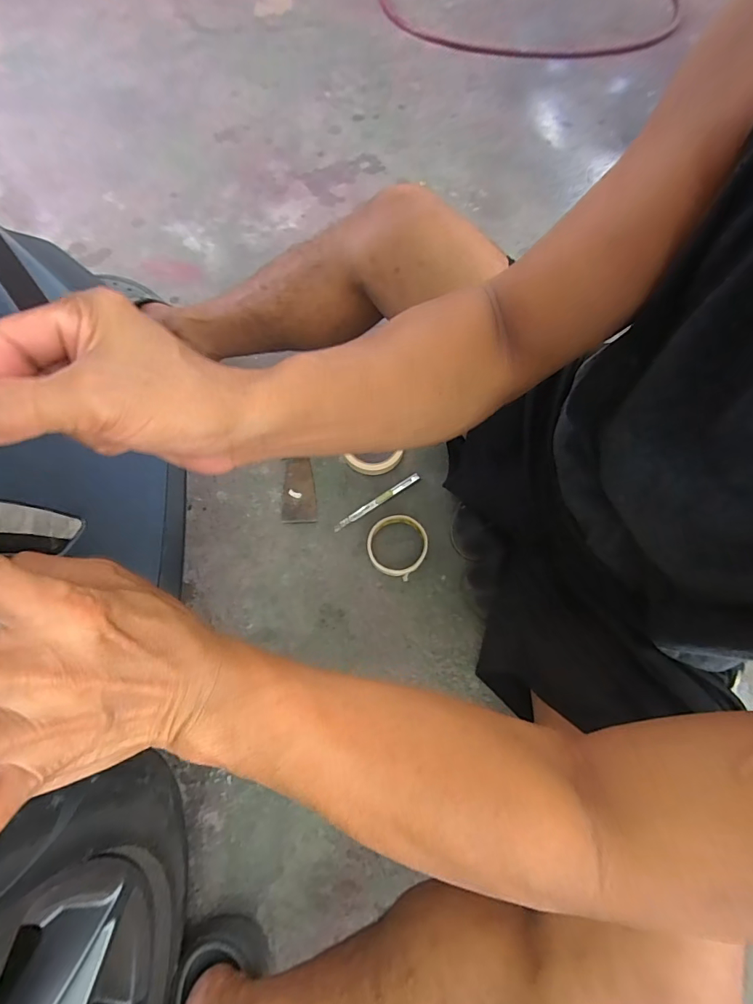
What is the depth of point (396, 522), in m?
0.609
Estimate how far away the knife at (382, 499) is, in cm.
64.5
